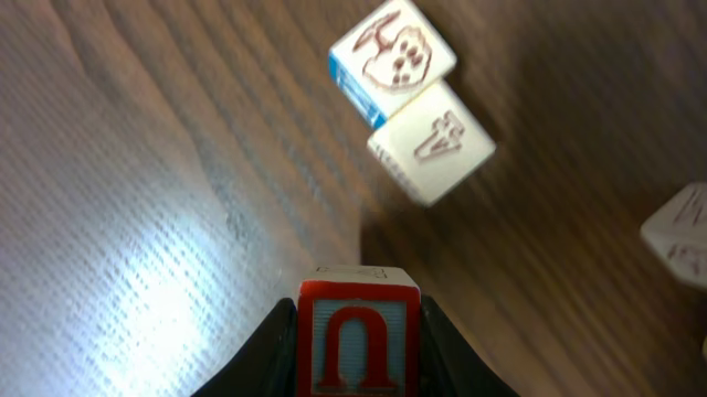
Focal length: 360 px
**Which is at a greater distance from the camera, the spot at (x=368, y=345) or the spot at (x=42, y=321)? Answer in a sentence.**
The farther one is the spot at (x=42, y=321).

**So how far away from us is the spot at (x=502, y=374) in this picture (cm)? Tell me briefly.**
Close to 15.3 cm.

**What's the distance to the spot at (x=384, y=236) from the camera position (cm)? Tell me briefly.**
Close to 14.8 cm.

**Give me the depth of the spot at (x=214, y=294). Use cm. Tell me briefly.**
Maybe 14.7 cm.

**What is the distance between the camera and the spot at (x=634, y=88) (cm)? Tell me briefly.**
14.8 cm.

**Given 8 cm, is the spot at (x=112, y=247) nearer the camera than that? (yes/no)**
no

